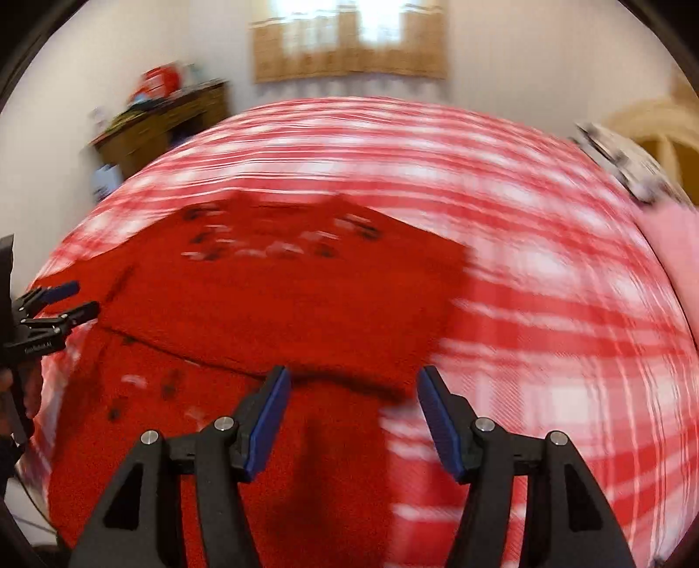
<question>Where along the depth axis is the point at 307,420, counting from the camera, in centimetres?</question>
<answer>15.6 centimeters</answer>
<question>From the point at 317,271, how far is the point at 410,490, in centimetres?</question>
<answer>19.3 centimeters</answer>
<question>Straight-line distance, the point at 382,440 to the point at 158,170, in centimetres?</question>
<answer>77.9 centimeters</answer>
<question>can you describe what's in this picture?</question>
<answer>a red garment is laid out on a bed with a checked cover, with gripper fingers in the foreground, a wooden cabinet in the back left and a curtained window behind.</answer>
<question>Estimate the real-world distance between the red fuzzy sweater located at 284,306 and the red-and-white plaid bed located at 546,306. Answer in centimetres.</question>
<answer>24.7 centimeters</answer>
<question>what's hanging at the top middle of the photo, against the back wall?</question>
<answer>a tan curtain</answer>
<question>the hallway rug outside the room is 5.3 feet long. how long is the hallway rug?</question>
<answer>5.3 feet</answer>
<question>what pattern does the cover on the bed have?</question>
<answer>red and white plaid</answer>
